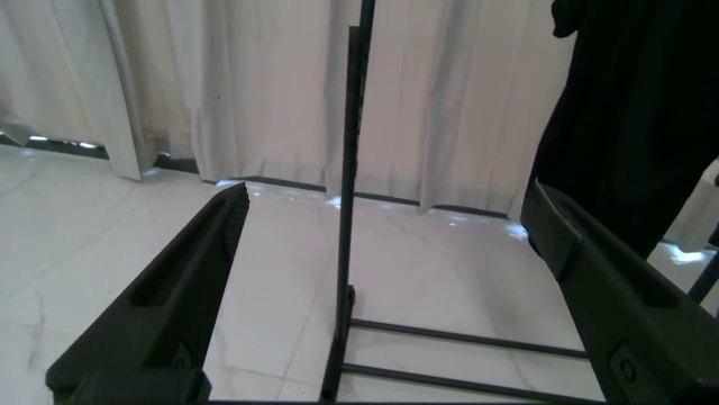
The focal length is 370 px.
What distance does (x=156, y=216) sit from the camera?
4.466ft

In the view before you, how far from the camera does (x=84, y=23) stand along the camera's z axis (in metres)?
1.292

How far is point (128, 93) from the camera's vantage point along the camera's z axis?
1447mm

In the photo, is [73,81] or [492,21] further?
[73,81]

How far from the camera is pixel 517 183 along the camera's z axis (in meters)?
1.502

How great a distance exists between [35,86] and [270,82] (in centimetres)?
106.4

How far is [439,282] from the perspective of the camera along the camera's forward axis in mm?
1189

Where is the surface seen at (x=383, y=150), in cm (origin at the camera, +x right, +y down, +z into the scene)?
(10.2, -22.5, 151.7)

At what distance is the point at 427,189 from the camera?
60.01 inches

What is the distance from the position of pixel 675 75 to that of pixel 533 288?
83.5 centimetres

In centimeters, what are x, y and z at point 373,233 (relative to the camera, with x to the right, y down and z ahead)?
(5.5, 10.9, 139.6)

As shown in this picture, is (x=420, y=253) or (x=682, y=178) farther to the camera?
(x=420, y=253)

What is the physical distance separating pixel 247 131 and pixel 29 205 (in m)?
0.854

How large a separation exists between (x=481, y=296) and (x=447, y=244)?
0.885ft

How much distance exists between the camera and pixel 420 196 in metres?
1.554

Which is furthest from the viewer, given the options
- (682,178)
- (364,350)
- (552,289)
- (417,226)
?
(417,226)

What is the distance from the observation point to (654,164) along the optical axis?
0.572 m

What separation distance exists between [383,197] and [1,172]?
1641 millimetres

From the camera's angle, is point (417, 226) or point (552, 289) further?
point (417, 226)

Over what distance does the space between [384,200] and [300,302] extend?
67.6 centimetres

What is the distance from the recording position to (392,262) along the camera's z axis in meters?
1.261

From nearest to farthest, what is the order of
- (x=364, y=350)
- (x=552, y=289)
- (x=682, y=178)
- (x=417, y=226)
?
(x=682, y=178) < (x=364, y=350) < (x=552, y=289) < (x=417, y=226)

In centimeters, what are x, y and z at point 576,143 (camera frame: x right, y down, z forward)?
(38.7, -10.9, 64.6)
